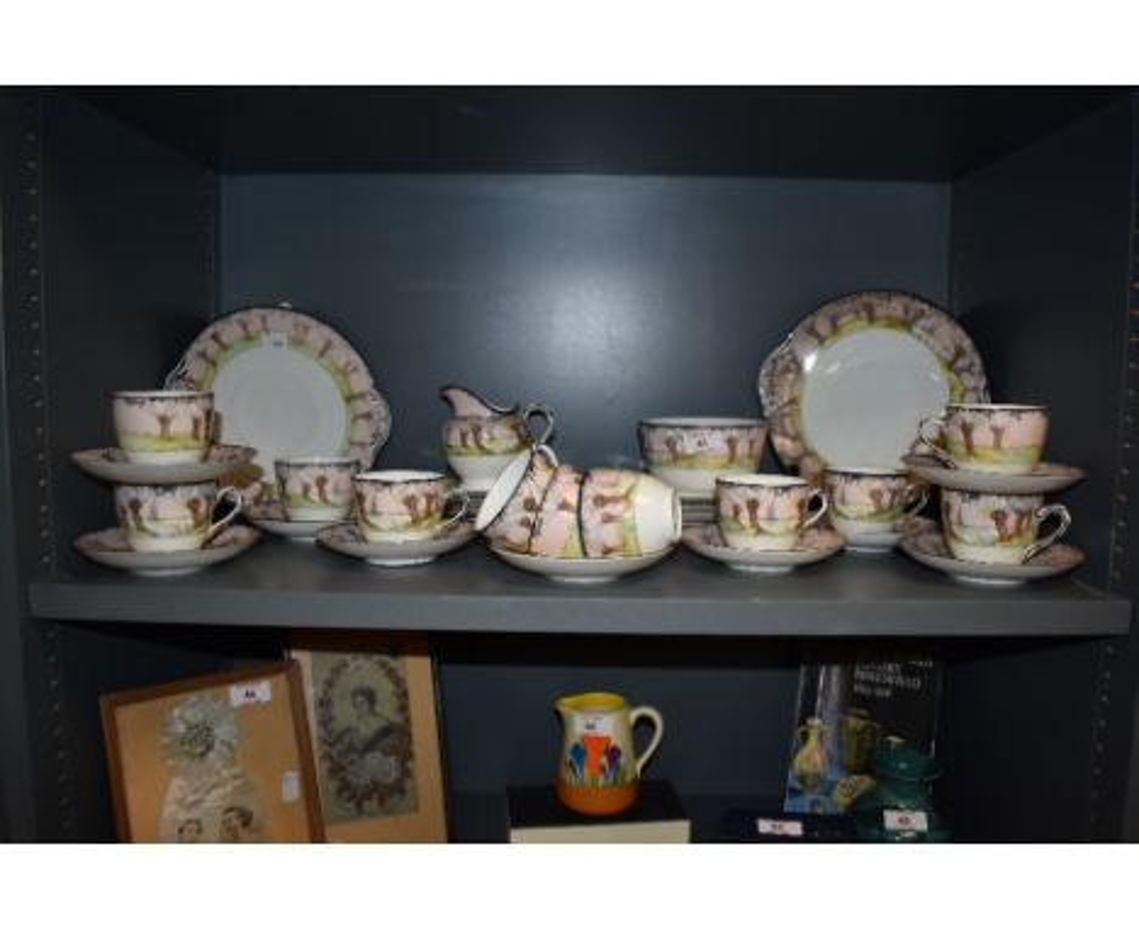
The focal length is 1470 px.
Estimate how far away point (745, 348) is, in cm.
135.6
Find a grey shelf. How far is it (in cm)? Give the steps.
Position in the image: (575, 609)
Edges: (30, 589), (1130, 609)
Size in pixels = sqrt((1130 - 30)^2 + (609 - 589)^2) = 1100 px
True size: about 77.9 cm
Depth = focal length * true size / size in pixels = 1470 * 77.9 / 1100 = 104.1 cm
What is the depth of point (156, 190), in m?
1.228
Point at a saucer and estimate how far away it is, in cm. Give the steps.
Position in the image: (164, 560)
Edges: (81, 553), (259, 536)
Size in pixels = sqrt((259 - 81)^2 + (553 - 536)^2) = 179 px
True size: about 13.1 cm
Depth = focal length * true size / size in pixels = 1470 * 13.1 / 179 = 107.6 cm
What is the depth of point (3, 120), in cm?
100.6
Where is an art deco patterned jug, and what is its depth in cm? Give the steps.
Position in the image: (602, 752)
Edges: (595, 815), (609, 694)
Size in pixels = sqrt((609 - 595)^2 + (815 - 694)^2) = 122 px
True size: about 10.6 cm
Depth = focal length * true size / size in pixels = 1470 * 10.6 / 122 = 127.7 cm
